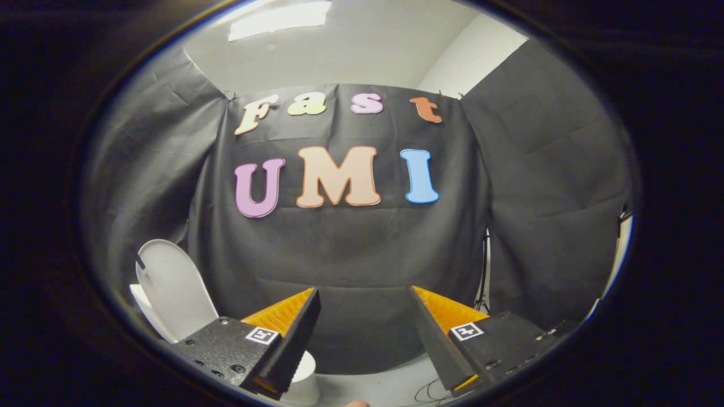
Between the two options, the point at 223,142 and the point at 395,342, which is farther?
the point at 223,142

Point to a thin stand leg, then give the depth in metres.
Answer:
[485, 271], 0.864 metres

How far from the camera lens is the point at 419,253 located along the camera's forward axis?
0.735 meters

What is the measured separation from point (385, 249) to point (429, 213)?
27.7 cm

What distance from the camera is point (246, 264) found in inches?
24.53

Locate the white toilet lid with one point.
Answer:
[173, 291]

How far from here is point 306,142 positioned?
32.29 inches

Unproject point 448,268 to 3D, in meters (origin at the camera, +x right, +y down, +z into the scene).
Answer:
(0.386, 0.328, 0.757)

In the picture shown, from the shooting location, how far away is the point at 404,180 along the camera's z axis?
82.7 cm

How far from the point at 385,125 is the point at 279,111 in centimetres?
67.0

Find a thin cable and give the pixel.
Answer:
[423,392]

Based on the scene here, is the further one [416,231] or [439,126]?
[439,126]

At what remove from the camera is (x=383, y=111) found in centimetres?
93.4

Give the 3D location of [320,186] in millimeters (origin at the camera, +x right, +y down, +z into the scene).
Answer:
(-203, -104, 767)

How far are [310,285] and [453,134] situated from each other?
1.210 m

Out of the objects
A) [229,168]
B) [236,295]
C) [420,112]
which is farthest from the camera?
[420,112]

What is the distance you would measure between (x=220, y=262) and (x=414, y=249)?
2.956 feet

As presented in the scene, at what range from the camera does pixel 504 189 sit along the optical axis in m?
0.799

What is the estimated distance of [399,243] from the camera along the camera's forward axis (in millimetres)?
742

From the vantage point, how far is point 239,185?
72.7 cm
